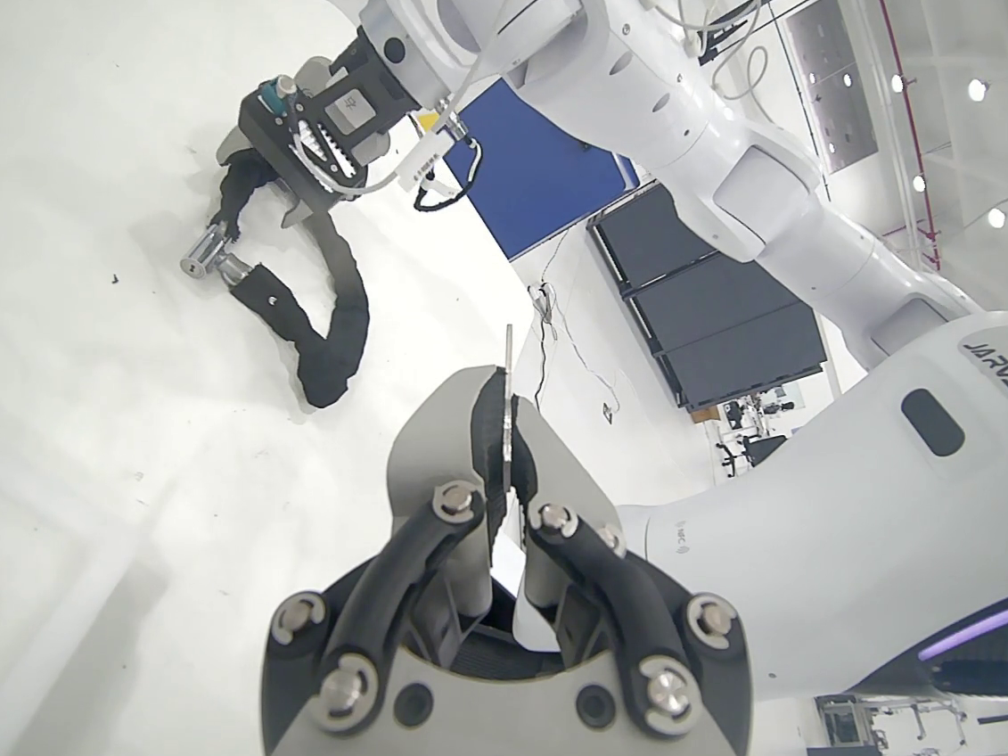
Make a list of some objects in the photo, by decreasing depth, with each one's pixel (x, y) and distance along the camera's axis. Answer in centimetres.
black folding panel: [718, 328]; 435.0 cm
blue board: [535, 179]; 115.7 cm

